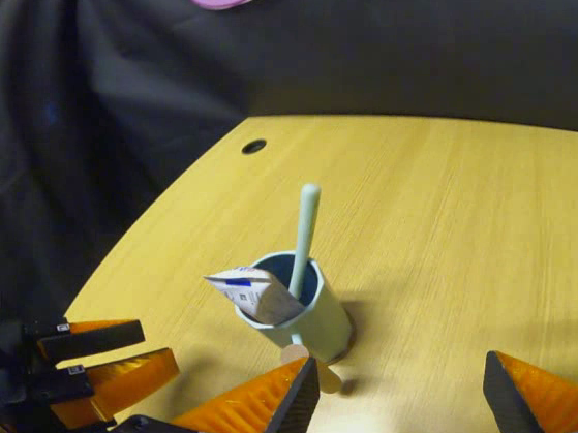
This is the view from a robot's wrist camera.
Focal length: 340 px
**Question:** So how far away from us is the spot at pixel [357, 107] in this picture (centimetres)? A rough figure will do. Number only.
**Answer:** 61

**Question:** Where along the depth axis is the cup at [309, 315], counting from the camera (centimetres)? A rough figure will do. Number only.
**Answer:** 24

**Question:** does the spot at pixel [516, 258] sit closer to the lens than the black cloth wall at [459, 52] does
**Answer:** yes

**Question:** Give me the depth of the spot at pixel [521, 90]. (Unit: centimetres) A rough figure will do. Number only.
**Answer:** 41

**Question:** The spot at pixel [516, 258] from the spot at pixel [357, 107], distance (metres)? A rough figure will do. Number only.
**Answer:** 0.45

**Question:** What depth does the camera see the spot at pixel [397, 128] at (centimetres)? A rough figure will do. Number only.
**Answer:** 57

